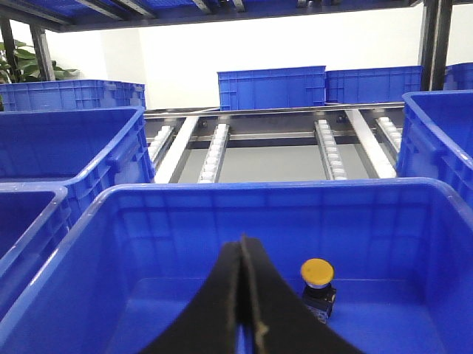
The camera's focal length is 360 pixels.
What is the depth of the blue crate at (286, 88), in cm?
137.8
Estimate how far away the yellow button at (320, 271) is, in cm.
42.8
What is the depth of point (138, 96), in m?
1.855
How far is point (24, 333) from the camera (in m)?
0.310
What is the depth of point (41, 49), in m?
2.093
